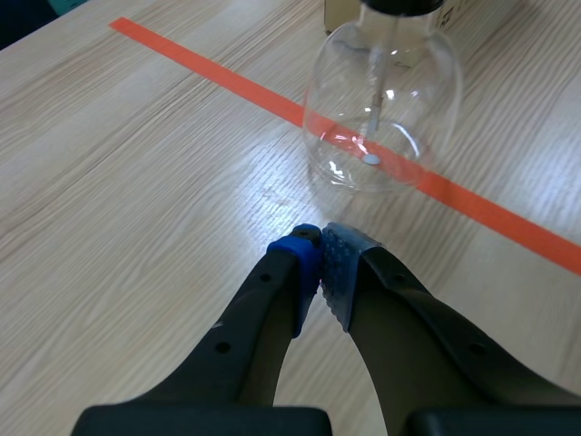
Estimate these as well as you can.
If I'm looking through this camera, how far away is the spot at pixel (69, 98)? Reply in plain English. In camera coordinates, the spot at pixel (69, 98) has a depth of 0.316 m.
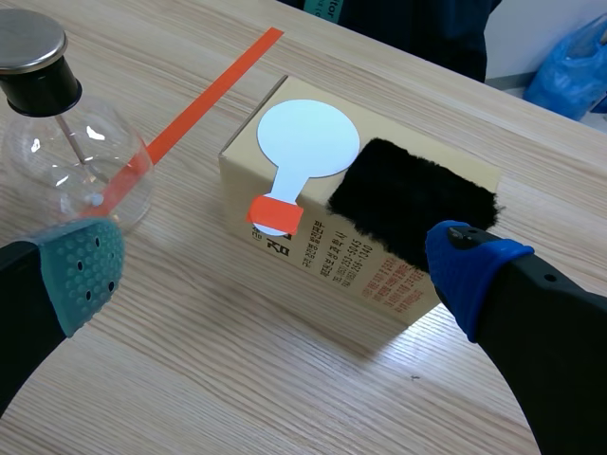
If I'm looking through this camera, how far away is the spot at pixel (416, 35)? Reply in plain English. In camera coordinates, the spot at pixel (416, 35) has a depth of 0.542 m.
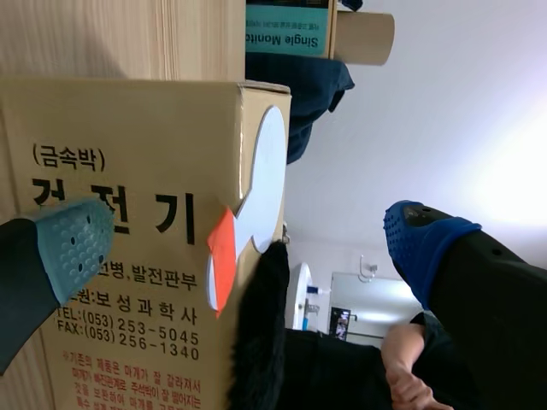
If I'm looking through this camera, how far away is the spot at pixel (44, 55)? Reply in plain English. In camera coordinates, the spot at pixel (44, 55) has a depth of 0.151 m.
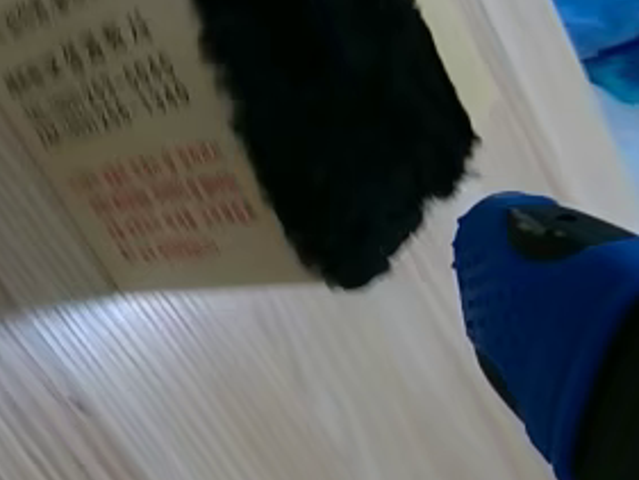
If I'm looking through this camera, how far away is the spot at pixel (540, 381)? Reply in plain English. In camera coordinates, the spot at pixel (540, 381) has a depth of 0.102 m.
